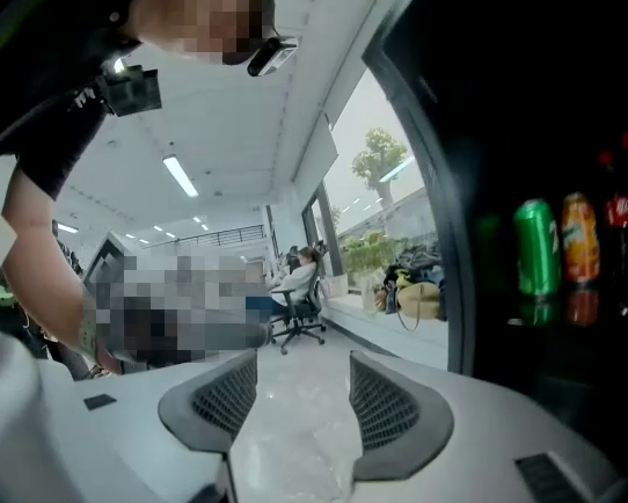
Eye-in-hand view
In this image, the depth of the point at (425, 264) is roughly 82 centimeters.
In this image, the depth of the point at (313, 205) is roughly 283 centimeters.
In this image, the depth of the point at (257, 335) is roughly 14 centimeters.
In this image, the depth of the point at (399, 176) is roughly 123 centimeters.
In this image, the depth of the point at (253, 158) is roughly 276 centimeters.
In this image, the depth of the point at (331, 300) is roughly 195 centimeters.
